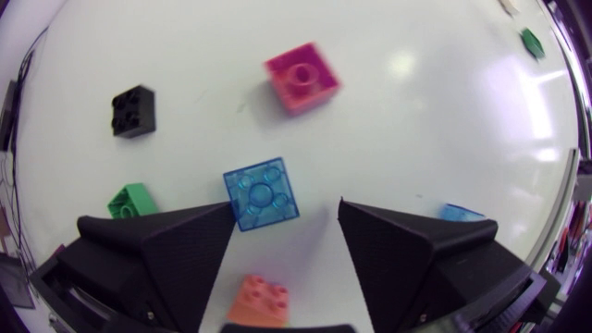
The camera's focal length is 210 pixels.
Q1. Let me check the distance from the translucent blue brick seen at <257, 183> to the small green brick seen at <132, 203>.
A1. About 9.3 cm.

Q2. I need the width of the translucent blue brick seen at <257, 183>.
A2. Approximately 3.1 cm.

